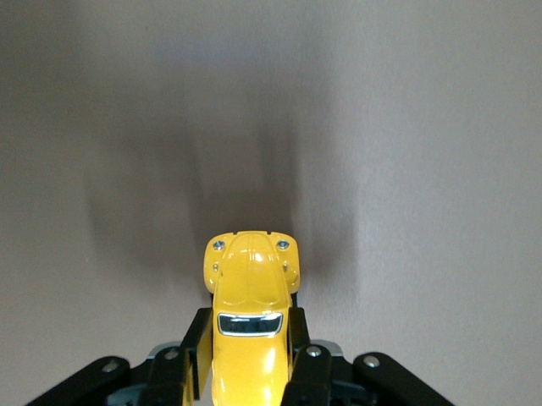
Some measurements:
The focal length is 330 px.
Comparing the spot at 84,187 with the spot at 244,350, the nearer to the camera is the spot at 244,350.
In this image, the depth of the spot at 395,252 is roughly 171 mm.
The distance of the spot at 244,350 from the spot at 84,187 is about 118 mm.
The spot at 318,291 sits 175 mm from the camera.
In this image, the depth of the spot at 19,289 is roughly 181 mm.
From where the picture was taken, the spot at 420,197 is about 166 mm away.
